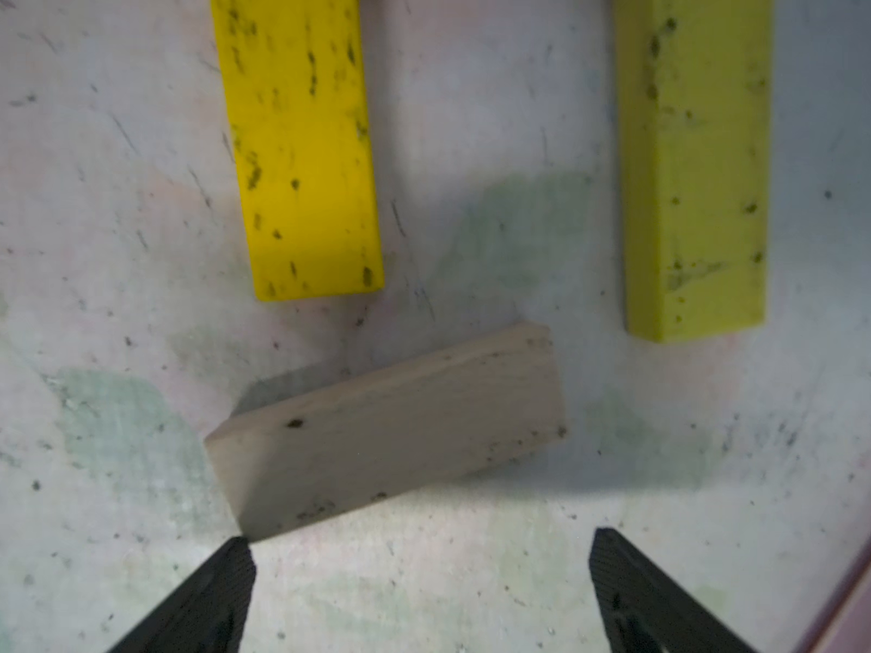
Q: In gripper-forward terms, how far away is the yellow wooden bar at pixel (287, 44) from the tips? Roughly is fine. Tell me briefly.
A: The yellow wooden bar at pixel (287, 44): 31 mm.
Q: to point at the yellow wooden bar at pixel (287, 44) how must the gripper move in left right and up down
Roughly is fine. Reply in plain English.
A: 27 mm to the left and 105 mm up, then it's aligned.
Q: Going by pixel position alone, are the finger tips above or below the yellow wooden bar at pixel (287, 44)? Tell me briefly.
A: The finger tips appear below the yellow wooden bar at pixel (287, 44) in the image.
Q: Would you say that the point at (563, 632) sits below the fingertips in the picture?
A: Yes.
